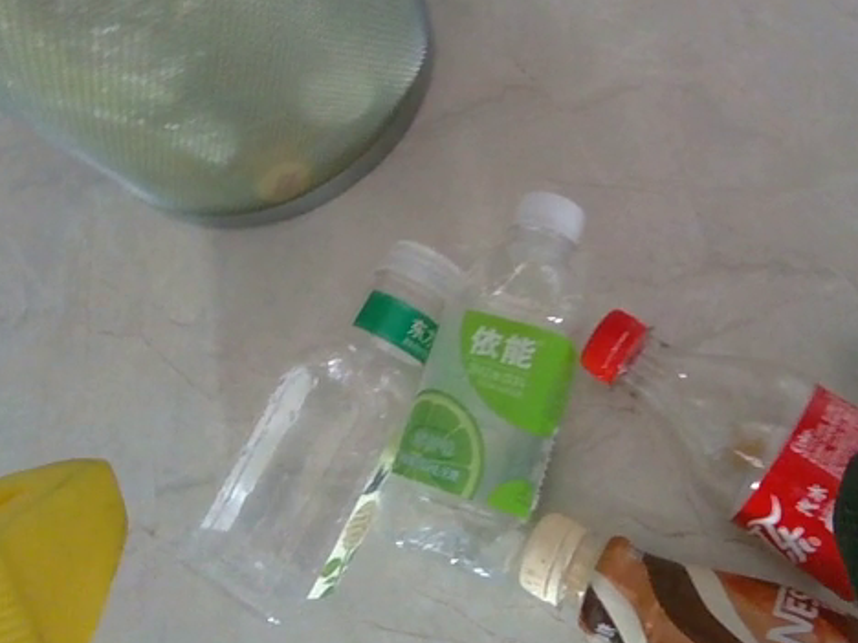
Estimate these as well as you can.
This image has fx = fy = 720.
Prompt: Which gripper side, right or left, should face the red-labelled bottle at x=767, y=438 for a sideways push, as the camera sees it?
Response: right

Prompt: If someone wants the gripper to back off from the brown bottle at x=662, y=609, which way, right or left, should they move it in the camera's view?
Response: left

